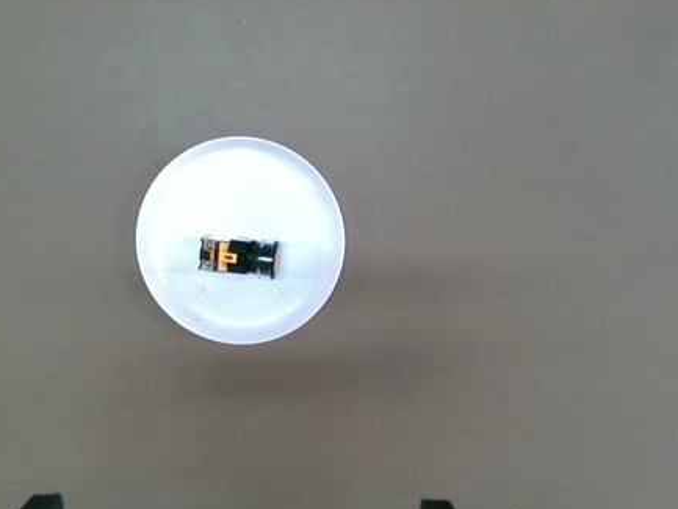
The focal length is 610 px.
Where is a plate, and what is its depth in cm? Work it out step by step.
Location: (232, 188)
Edges: (137, 240), (343, 240)
Apparent size = 343 − 137 = 206 px
Real size ≈ 18.4 cm
Distance = focal length × real size ÷ apparent size = 610 × 18.4 ÷ 206 = 54.5 cm
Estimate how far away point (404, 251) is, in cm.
55.9
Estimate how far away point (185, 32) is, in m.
0.516
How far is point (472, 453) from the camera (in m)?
0.599
